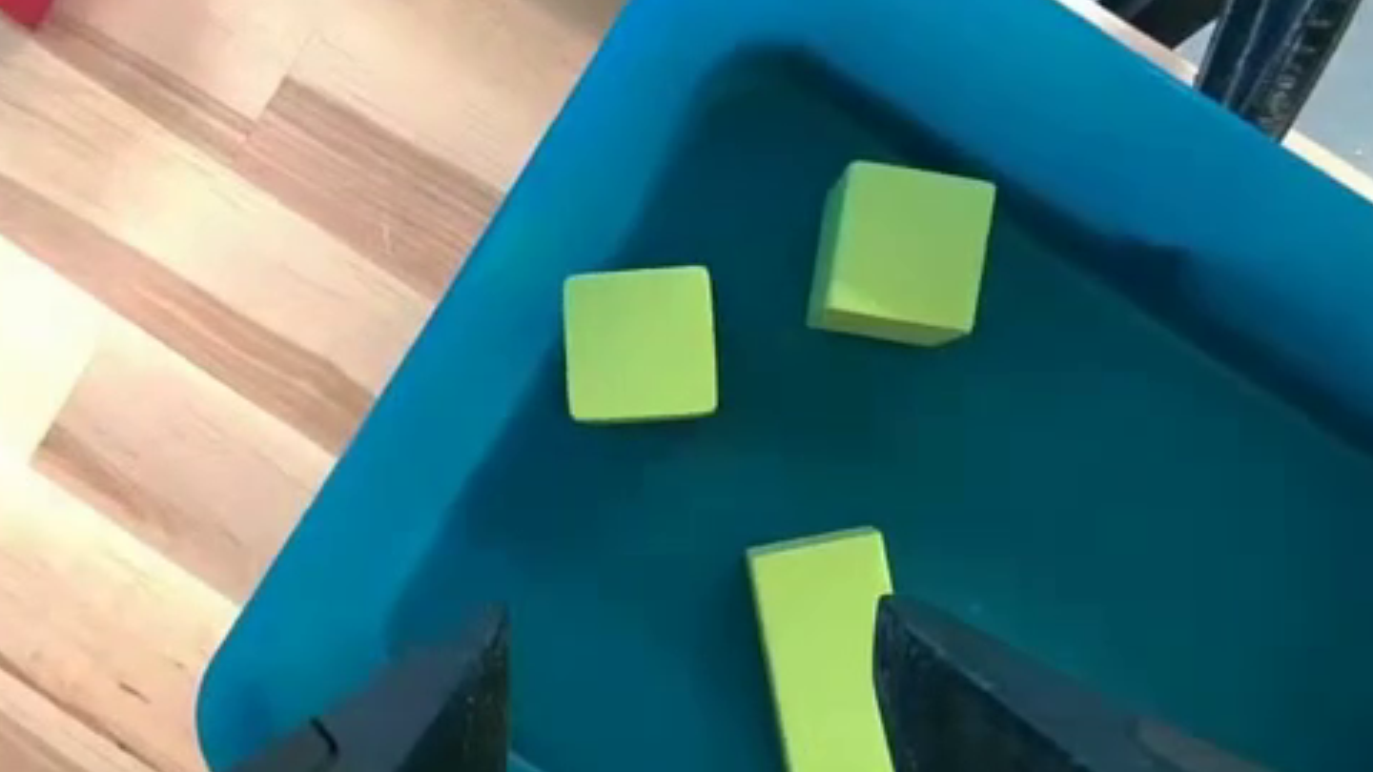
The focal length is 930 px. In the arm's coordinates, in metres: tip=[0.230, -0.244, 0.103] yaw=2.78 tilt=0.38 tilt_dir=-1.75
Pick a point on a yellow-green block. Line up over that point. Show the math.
Yellow-green block: at (816, 576)
Spot straight below the gripper: (691, 561)
Gap right in the image: about 0.026 m
Gap up in the image: about -0.001 m
Image right, in the arm's axes = (cos(yaw), sin(yaw)) = (cos(2.78), sin(2.78)) = (-0.935, 0.354)
Image up, in the arm's axes = (-sin(yaw), cos(yaw)) = (-0.354, -0.935)
Move = gap right * image right + gap up * image up = 0.026 * (-0.935, 0.354) + (-0.001) * (-0.354, -0.935) = (-0.024, 0.010) m
Target = tip + move = (0.230, -0.244) + (-0.024, 0.010) = (0.206, -0.234) m
Length of the move = sqrt((-0.024)^2 + 0.010^2) = 0.026 m
Lined up to begin with (within 0.02 m)? 0.026 >= 0.02, so no
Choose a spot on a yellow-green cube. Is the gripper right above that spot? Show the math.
Yellow-green cube: at (639, 313)
Spot straight below the gripper: (691, 561)
Gap right in the image: about -0.011 m
Gap up in the image: about 0.052 m
Image right, in the arm's axes = (cos(yaw), sin(yaw)) = (cos(2.78), sin(2.78)) = (-0.935, 0.354)
Image up, in the arm's axes = (-sin(yaw), cos(yaw)) = (-0.354, -0.935)
Move = gap right * image right + gap up * image up = -0.011 * (-0.935, 0.354) + 0.052 * (-0.354, -0.935) = (-0.008, -0.053) m
Target = tip + move = (0.230, -0.244) + (-0.008, -0.053) = (0.222, -0.297) m
Length of the move = sqrt((-0.008)^2 + (-0.053)^2) = 0.054 m
Lined up (within 0.02 m)? 0.054 >= 0.02, so no
